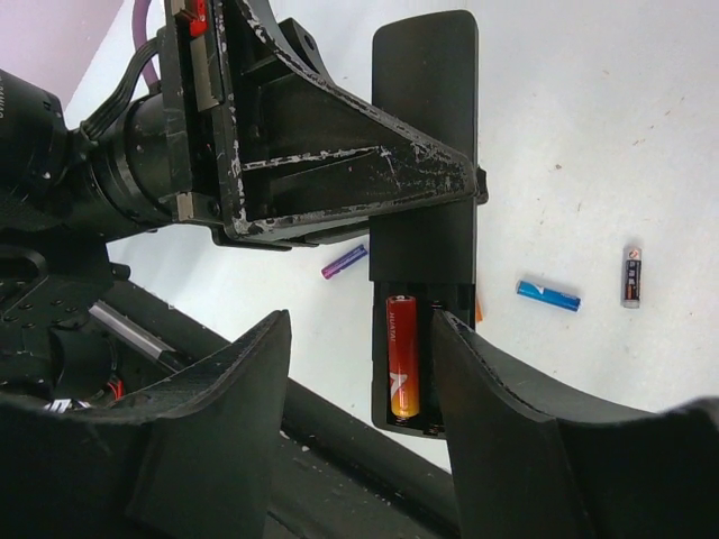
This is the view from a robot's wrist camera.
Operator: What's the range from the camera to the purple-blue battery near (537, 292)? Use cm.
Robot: Maybe 31.9 cm.
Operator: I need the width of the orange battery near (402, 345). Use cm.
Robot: Around 1.0 cm, I'd say.
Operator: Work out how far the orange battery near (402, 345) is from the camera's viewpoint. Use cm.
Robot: I'd estimate 15.1 cm.
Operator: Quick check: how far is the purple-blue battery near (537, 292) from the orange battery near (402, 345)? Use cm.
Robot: I get 20.3 cm.
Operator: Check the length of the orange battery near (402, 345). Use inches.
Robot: Estimated 1.7 in.
